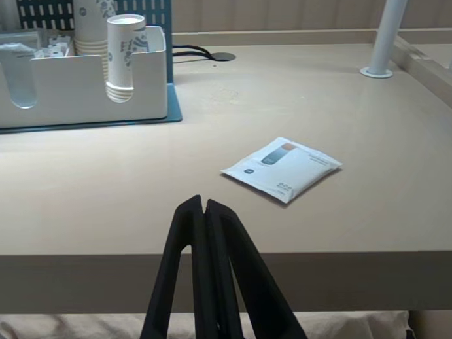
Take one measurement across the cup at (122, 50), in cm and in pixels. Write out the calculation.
True size ≈ 5.5 cm
Edges: (108, 51), (148, 50)
Apparent size = √((148 - 108)² + (51 - 50)²) = 40 px
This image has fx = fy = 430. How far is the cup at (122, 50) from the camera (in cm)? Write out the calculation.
Distance = focal length · true size / apparent size = 430 · 5.5 / 40 = 59.1 cm
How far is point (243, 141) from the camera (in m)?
0.594
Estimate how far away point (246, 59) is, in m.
0.864
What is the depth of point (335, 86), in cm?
74.3
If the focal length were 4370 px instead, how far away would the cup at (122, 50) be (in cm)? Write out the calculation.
Distance = focal length · true size / apparent size = 4370 · 5.5 / 40 = 600.9 cm
